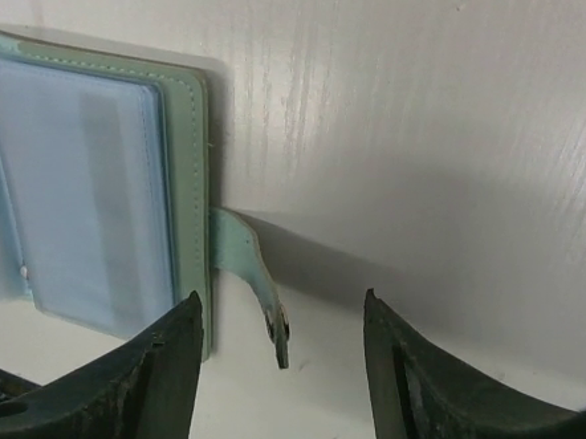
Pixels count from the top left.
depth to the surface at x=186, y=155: 147 millimetres
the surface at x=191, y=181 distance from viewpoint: 151 millimetres
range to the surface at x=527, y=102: 119 millimetres
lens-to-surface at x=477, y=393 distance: 79 millimetres
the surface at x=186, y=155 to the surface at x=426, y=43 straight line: 70 millimetres
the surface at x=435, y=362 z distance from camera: 94 millimetres
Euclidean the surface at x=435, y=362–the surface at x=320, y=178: 66 millimetres
